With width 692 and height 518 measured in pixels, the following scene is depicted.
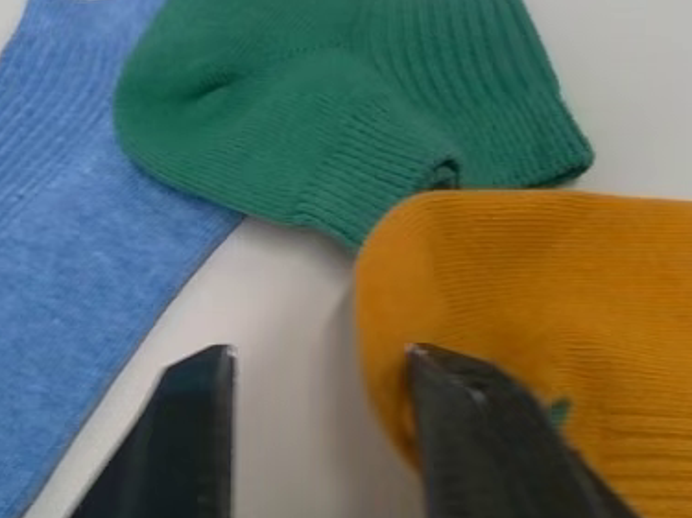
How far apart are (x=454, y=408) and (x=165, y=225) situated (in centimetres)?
8.6

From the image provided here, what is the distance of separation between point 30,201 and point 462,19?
10.6cm

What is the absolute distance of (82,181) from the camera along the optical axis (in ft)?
0.50

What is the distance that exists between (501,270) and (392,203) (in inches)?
0.84

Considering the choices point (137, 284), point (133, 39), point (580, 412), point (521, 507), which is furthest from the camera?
point (133, 39)

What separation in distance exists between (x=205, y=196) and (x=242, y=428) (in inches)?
1.95

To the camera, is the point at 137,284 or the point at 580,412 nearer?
the point at 580,412

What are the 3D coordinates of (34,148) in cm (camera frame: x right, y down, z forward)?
(-7.1, -2.5, 16.0)

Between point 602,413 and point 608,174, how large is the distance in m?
0.06

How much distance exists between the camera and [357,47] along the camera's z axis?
16.1cm

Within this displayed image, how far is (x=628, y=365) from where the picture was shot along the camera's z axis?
11.5 cm

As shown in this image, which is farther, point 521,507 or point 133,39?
point 133,39

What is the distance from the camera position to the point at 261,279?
14.1 cm

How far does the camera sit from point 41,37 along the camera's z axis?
0.18 m

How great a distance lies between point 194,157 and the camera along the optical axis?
0.486 ft

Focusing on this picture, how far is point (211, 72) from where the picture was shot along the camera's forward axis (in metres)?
0.16

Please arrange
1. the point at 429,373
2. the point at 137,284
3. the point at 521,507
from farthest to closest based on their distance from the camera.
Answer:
the point at 137,284
the point at 429,373
the point at 521,507

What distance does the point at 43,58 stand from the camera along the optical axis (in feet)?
0.59

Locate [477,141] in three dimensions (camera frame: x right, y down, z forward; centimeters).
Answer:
(2.5, -2.3, 14.9)

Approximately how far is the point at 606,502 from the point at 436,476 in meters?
0.02

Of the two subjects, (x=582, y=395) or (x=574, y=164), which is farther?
(x=574, y=164)

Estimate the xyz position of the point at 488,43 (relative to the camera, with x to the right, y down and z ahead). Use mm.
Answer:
(31, -48, 170)

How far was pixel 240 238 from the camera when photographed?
5.83 inches
